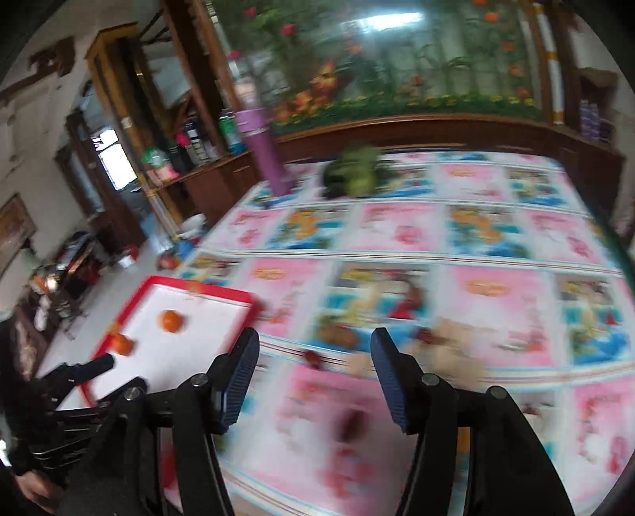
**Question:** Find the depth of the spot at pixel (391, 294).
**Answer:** 10.4 inches.

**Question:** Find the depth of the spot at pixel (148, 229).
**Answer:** 127.4 inches.

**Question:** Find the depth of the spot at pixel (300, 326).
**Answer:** 10.6 inches.

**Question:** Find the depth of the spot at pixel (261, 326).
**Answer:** 11.3 inches.

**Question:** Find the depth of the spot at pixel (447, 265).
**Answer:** 10.5 inches.

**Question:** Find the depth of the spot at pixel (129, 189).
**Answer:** 138.7 inches.

